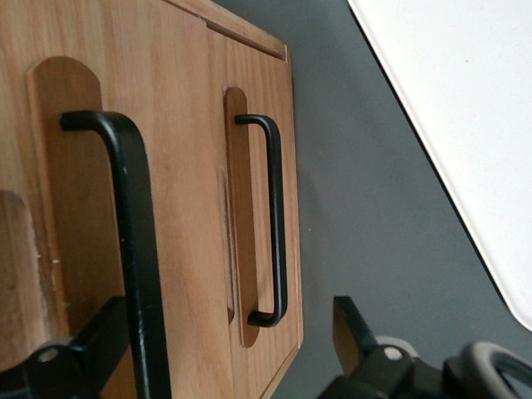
the black bar handle at (120, 134) left or right of hand ... Left
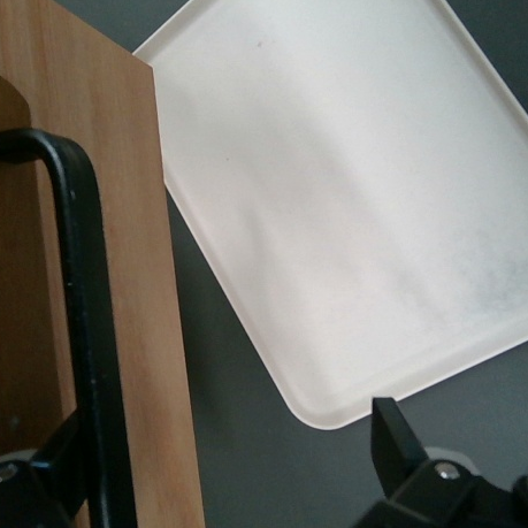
the black bar handle at (101, 416) left or right of hand ... Left
